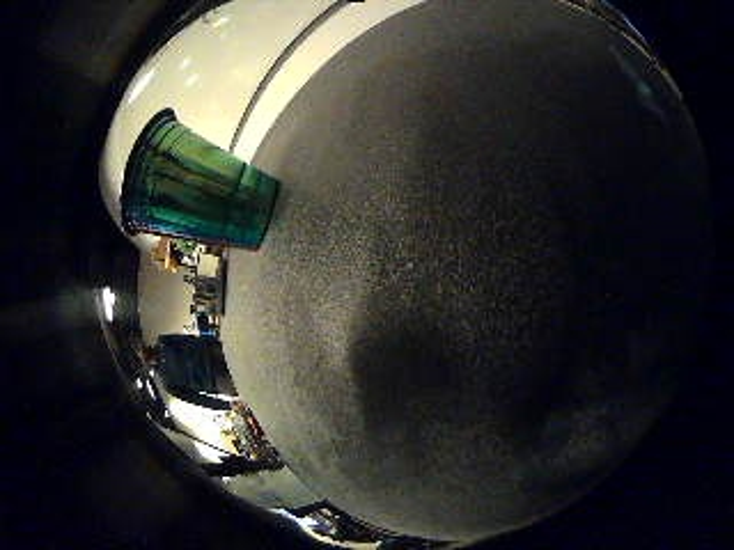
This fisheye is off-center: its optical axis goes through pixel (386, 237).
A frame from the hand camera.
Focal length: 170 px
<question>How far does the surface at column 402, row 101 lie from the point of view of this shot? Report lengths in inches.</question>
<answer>3</answer>
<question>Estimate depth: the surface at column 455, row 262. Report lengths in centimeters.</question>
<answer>4</answer>
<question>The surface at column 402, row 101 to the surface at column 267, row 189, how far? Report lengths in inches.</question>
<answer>5</answer>
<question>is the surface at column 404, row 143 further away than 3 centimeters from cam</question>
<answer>yes</answer>
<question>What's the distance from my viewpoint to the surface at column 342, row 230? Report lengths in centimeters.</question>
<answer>7</answer>
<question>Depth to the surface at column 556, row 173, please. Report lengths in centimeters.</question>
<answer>3</answer>
